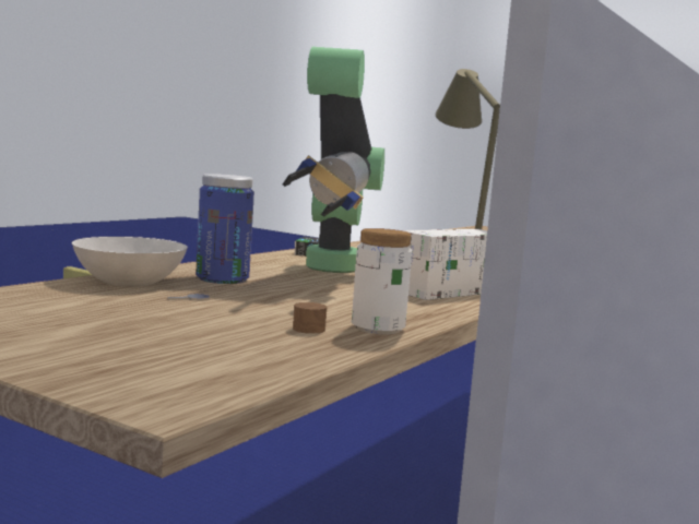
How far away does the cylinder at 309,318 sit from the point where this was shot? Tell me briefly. Somewhere near 87.3 centimeters.
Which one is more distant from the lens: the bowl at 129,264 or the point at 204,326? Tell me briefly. It's the bowl at 129,264.
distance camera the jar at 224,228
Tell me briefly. Maybe 110.3 centimeters.
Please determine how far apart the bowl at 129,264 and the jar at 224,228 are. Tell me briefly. 14.8 centimeters or so.
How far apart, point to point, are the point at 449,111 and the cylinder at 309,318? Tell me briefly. Best guess: 72.3 centimeters.
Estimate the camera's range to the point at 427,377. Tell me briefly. Maybe 285.0 centimeters.
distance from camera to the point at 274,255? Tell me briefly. I'd say 141.5 centimeters.
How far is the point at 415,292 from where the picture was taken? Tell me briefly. About 112.9 centimeters from the camera.
